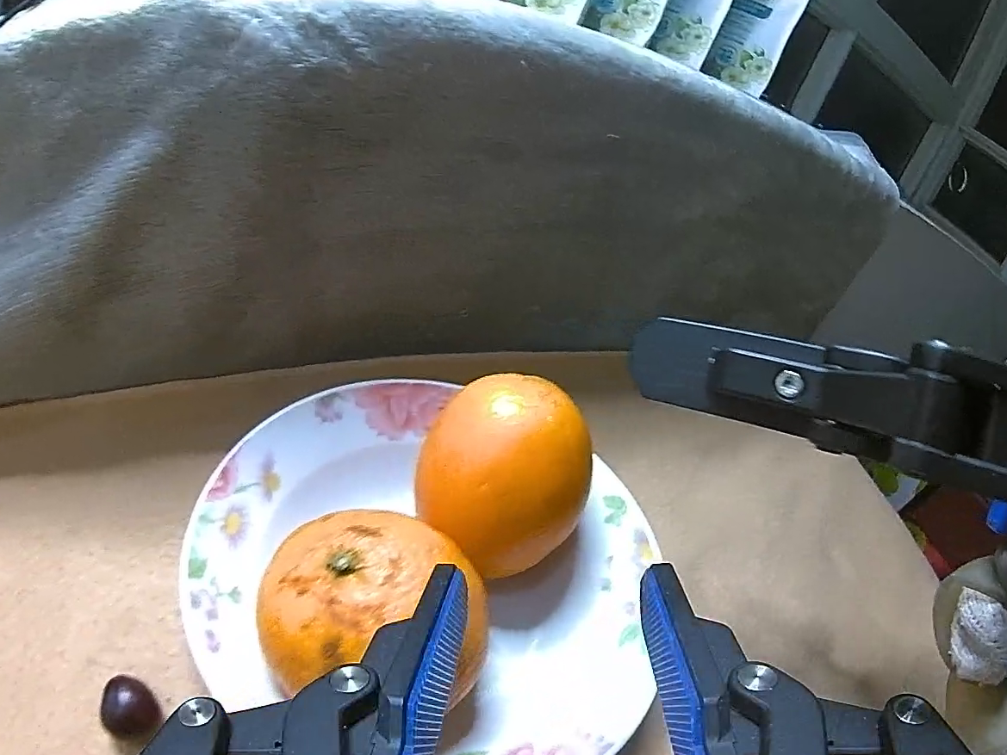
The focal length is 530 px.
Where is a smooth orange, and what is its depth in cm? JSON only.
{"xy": [506, 458], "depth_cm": 16.9}
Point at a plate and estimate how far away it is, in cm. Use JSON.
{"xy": [563, 691], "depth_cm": 17.3}
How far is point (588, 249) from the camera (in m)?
0.250
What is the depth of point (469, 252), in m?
0.222
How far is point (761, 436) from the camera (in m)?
0.330
